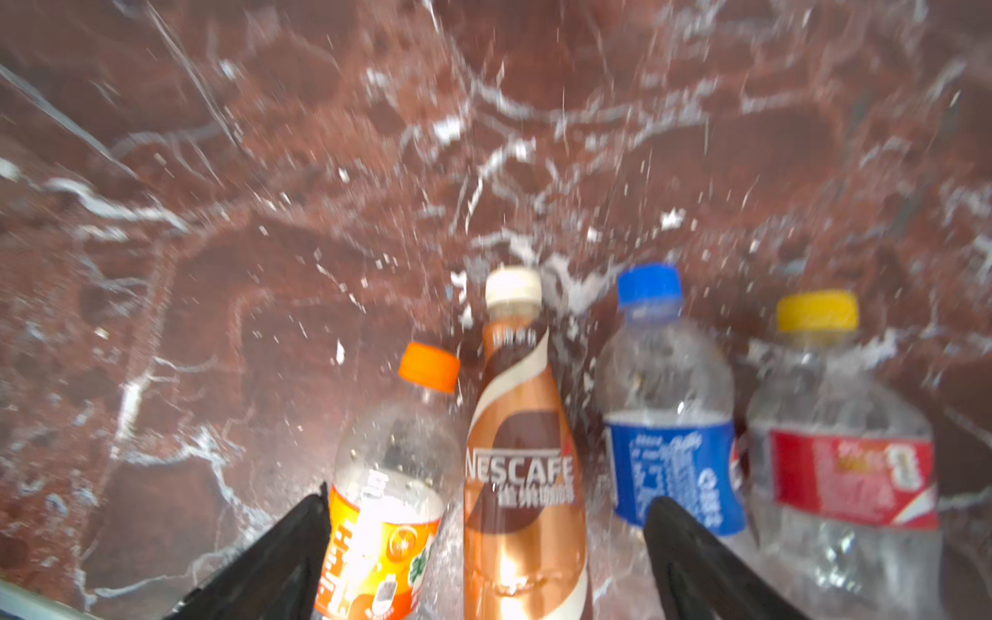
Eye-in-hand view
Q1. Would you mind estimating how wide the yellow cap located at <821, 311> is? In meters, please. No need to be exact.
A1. 0.02 m

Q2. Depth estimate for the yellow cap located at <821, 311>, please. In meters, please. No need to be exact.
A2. 0.17 m

